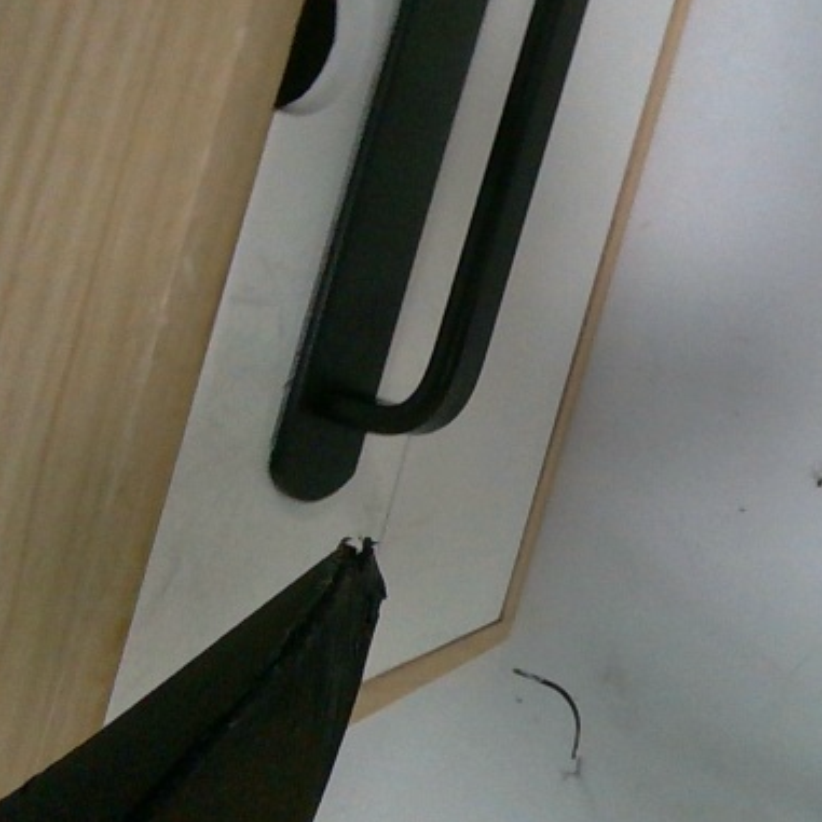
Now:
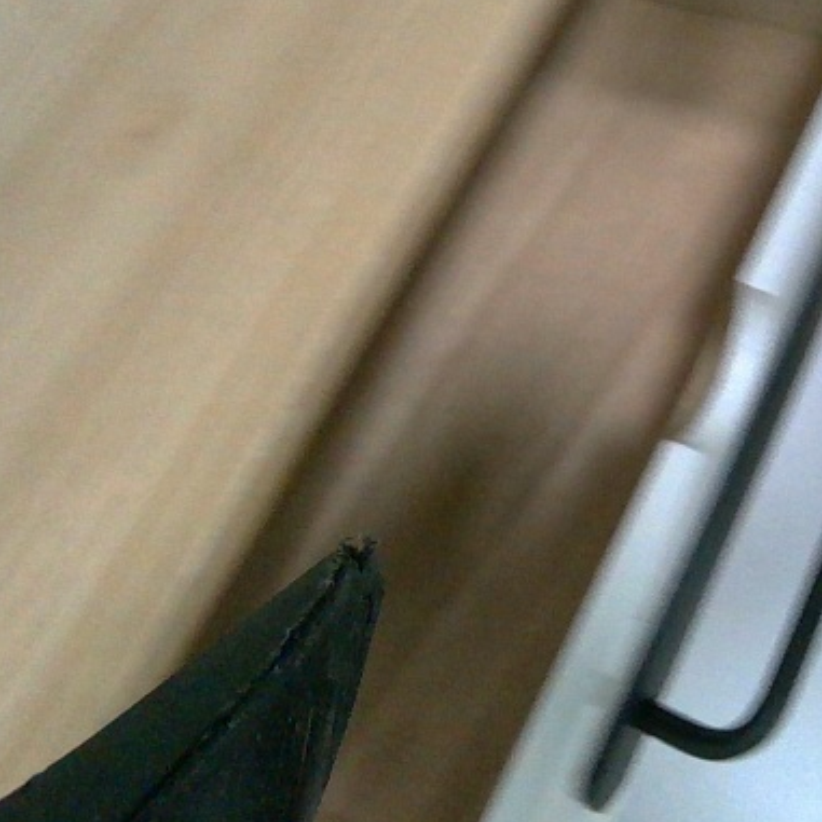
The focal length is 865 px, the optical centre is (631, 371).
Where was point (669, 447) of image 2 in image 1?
moved
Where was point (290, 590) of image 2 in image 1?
on the gripper
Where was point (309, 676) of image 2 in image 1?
on the gripper
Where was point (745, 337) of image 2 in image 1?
moved
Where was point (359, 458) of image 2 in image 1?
hidden
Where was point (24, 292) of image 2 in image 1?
out of view
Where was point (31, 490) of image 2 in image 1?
out of view
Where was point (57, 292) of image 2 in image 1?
out of view
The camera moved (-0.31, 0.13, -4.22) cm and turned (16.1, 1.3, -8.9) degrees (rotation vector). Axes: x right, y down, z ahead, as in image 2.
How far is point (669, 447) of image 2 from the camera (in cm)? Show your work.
Same point in image 1: it moved, so can't triangulate
Depth ≈ 19.8 cm
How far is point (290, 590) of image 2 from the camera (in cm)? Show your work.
Same point in image 1: it moves with the camera, so can't triangulate
Depth ≈ 8.8 cm
